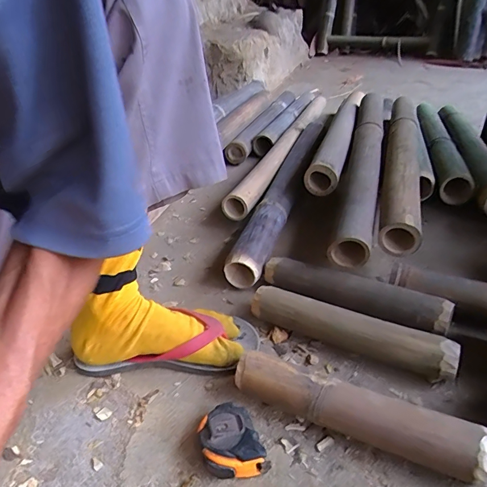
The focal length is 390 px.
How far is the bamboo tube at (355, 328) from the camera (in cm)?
49.9
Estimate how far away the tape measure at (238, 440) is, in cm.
39.7
